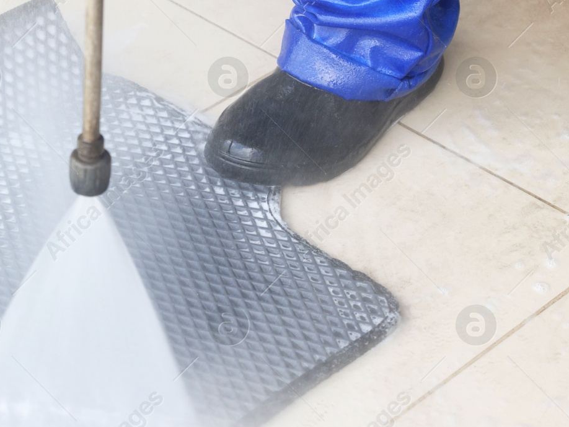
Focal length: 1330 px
[request] How far away from the viewer does the spot at pixel (158,335) sit?
(A) 66 cm
(B) 128 cm
[reply] B
[request] What is the depth value of the black rubber boot located at (300,131)?
(A) 144 cm
(B) 1061 cm
(C) 546 cm
(D) 281 cm
[reply] A
[request] Find the distance between the spot at pixel (280,207) and the camera.
(A) 142 cm
(B) 85 cm
(C) 237 cm
(D) 394 cm
[reply] A
[request] Please report the distance between the lens and the spot at pixel (398,246).
(A) 138 cm
(B) 290 cm
[reply] A
[request] Report the depth value at the spot at pixel (146,59).
(A) 162 cm
(B) 323 cm
(C) 81 cm
[reply] A
